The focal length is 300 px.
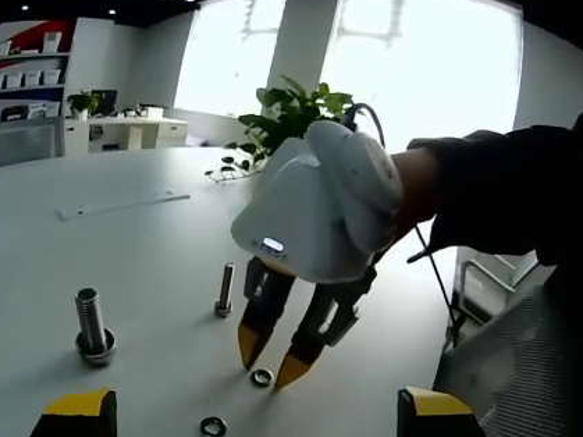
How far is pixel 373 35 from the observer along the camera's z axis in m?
2.788

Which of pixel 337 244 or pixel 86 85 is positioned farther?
pixel 86 85

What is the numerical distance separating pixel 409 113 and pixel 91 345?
321.2 centimetres

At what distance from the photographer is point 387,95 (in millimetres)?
2875

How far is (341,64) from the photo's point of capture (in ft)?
10.038

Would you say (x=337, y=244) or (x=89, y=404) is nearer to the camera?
(x=89, y=404)

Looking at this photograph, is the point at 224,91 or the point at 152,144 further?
the point at 224,91

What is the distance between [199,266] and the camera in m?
0.381

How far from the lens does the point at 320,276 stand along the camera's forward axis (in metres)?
0.127

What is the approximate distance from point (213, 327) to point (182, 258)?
14.7cm

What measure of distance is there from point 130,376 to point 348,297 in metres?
0.182

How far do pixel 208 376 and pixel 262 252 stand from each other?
152 mm

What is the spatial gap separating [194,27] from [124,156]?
4.272 metres

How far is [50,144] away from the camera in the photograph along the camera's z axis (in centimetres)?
80.1

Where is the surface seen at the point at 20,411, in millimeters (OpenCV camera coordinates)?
(-192, 130, 106)

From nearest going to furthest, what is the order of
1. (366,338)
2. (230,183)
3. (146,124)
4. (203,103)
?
(366,338) < (230,183) < (146,124) < (203,103)

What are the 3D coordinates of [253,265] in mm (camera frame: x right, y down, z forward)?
(-27, 34, 211)

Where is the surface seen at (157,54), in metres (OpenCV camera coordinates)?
(-2.183, -3.029, 4.269)

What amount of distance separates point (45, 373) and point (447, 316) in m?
0.567

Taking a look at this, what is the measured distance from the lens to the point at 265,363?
24.7 centimetres

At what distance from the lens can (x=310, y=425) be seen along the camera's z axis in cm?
19.4

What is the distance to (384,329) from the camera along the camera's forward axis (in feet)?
1.177

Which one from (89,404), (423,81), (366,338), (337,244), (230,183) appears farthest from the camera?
(423,81)
